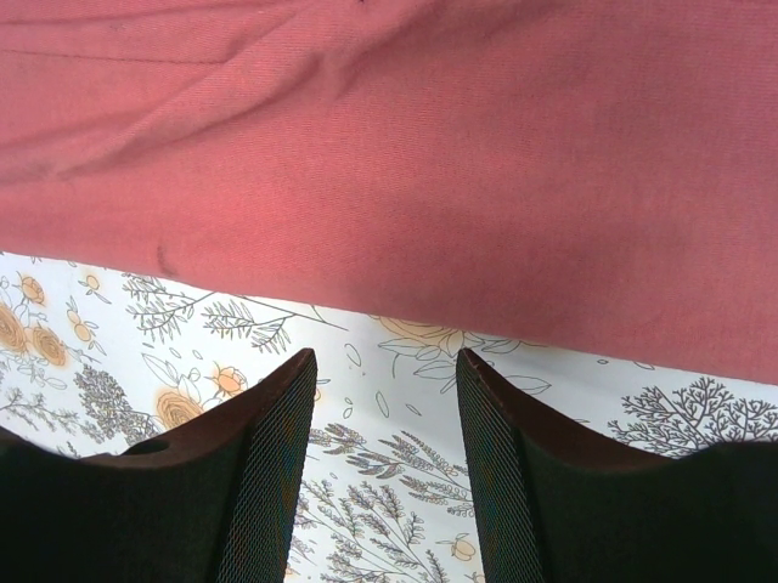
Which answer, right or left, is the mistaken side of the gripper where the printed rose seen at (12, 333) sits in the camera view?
right

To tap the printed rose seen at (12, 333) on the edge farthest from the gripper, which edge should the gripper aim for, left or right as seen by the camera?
left

